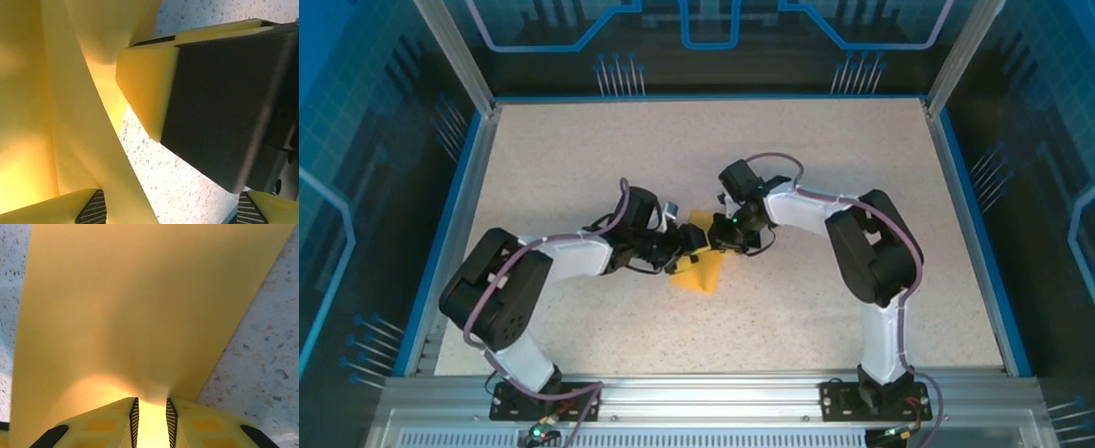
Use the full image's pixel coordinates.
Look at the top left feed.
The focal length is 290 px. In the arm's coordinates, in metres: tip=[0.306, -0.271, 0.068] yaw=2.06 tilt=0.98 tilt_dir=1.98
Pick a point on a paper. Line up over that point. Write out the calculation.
Paper: at (0, 70)
Going straight down, the gripper lands at: (84, 153)
Gap right in the picture: about -0.014 m
Gap up in the picture: about 0.039 m
Picture right, in the arm's axes = (cos(yaw), sin(yaw)) = (cos(2.06), sin(2.06)) = (-0.470, 0.883)
Picture up, in the arm's axes = (-sin(yaw), cos(yaw)) = (-0.883, -0.470)
Move = gap right * picture right + gap up * picture up = -0.014 * (-0.470, 0.883) + 0.039 * (-0.883, -0.470) = (-0.028, -0.031) m
Target = tip + move = (0.306, -0.271) + (-0.028, -0.031) = (0.278, -0.302) m
Distance to move = sqrt((-0.028)^2 + (-0.031)^2) = 0.042 m
Already lined up (within 0.02 m)? 0.042 >= 0.02, so no
